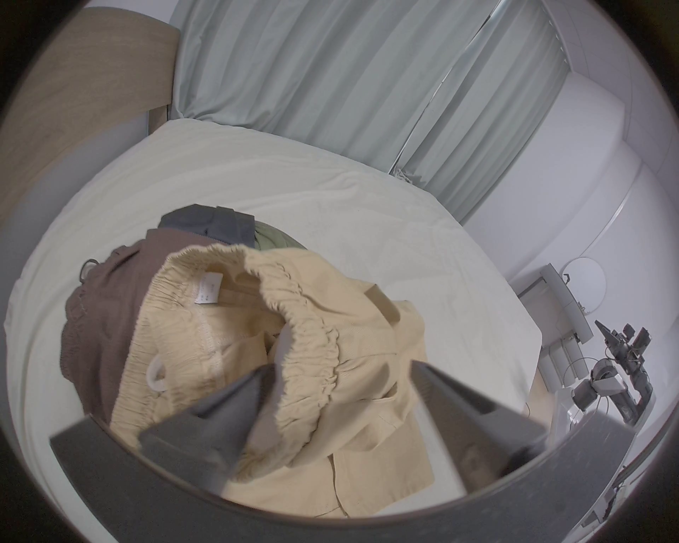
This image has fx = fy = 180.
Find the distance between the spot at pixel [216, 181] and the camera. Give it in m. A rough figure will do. Approx. 0.35 m.
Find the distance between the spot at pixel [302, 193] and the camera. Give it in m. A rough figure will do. Approx. 0.47 m.
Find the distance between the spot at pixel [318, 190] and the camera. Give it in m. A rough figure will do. Approx. 0.52 m.
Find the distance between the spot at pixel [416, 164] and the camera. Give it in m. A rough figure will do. Approx. 1.23 m.
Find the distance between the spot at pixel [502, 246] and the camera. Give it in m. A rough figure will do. Approx. 1.65 m.
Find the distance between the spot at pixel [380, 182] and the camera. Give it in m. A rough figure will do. Approx. 0.93 m.
